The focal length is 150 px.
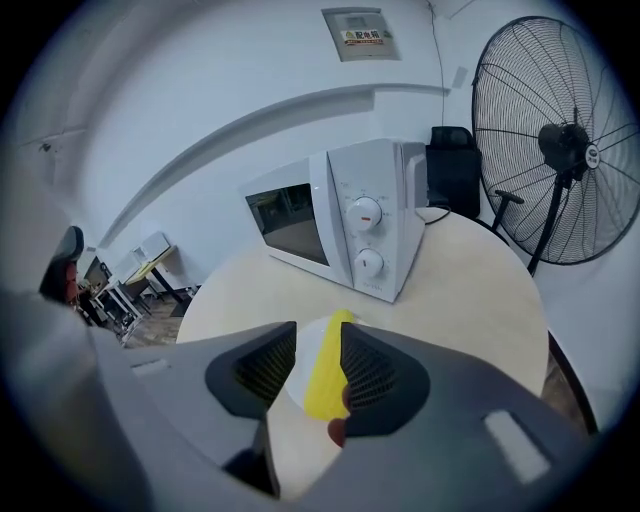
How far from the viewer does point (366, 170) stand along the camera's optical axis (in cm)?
14.8

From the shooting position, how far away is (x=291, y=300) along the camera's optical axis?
32.5 cm

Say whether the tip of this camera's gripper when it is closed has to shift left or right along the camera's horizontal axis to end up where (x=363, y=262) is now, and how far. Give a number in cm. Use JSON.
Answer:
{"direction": "right", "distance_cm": 6.7}

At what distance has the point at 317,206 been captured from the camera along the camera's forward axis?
0.205m

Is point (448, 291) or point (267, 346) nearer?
point (267, 346)

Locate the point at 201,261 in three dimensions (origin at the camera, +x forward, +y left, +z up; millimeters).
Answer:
(1578, 1470, -133)

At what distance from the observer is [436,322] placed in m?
0.196

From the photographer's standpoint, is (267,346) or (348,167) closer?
(267,346)

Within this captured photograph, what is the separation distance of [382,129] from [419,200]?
42.42 inches

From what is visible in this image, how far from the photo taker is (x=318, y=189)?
0.192m

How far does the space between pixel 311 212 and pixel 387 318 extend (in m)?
0.223

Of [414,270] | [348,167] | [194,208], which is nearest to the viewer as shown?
[348,167]

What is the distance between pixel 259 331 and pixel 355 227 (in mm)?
150

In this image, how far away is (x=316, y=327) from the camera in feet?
0.780

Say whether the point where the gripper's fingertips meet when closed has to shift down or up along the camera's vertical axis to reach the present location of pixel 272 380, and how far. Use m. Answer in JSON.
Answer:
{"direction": "down", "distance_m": 0.024}

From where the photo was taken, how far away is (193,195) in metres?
1.177

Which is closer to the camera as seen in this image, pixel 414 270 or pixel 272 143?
pixel 414 270

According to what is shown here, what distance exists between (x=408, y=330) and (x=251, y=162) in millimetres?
1407

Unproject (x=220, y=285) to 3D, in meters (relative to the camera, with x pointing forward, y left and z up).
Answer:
(0.441, 0.333, -0.116)

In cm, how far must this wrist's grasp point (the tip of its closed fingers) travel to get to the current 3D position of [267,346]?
4.3

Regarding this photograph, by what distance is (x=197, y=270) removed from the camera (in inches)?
65.02

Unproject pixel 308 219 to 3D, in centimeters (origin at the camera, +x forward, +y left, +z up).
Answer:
(26.5, 2.2, 5.6)

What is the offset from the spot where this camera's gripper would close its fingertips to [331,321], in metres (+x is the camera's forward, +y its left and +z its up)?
(0.121, -0.024, -0.060)

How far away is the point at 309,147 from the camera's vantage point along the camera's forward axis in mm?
1029

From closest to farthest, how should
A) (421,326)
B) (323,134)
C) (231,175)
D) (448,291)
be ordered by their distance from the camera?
1. (421,326)
2. (448,291)
3. (323,134)
4. (231,175)

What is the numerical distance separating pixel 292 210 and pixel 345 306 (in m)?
0.211

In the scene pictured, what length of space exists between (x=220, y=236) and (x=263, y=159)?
2.963 feet
